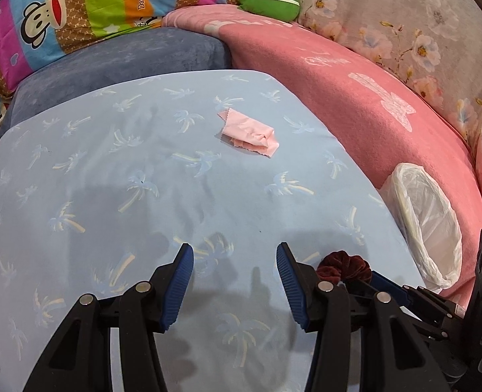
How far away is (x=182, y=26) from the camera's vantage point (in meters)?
0.587

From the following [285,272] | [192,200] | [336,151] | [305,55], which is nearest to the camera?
[285,272]

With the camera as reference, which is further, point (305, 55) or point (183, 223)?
point (305, 55)

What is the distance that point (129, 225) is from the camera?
6.69 inches

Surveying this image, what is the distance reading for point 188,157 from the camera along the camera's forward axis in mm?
224

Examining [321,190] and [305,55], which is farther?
[305,55]

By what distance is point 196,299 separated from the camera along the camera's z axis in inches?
5.82

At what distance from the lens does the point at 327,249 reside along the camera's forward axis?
19.2 cm

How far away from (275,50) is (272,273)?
53.3 centimetres

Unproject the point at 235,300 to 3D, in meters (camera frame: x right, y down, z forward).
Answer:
(-0.004, 0.086, 0.153)

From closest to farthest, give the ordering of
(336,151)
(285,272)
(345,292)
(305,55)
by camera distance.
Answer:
(345,292), (285,272), (336,151), (305,55)

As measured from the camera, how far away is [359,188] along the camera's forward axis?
0.823ft

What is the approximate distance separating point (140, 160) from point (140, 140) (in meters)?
0.036

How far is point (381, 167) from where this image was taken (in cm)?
38.4

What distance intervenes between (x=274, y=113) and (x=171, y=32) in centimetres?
62.8

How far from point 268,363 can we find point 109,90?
45.2cm

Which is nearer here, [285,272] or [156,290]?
[156,290]

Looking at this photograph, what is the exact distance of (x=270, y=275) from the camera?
6.69 inches

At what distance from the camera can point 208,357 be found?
0.123 metres

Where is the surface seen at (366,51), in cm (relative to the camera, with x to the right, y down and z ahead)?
(63.6, -72.1, 68.3)

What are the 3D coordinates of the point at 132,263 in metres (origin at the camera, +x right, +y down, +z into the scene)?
(-0.094, 0.059, 0.152)

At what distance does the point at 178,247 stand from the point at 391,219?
27.9 centimetres

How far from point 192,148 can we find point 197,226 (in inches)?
3.83
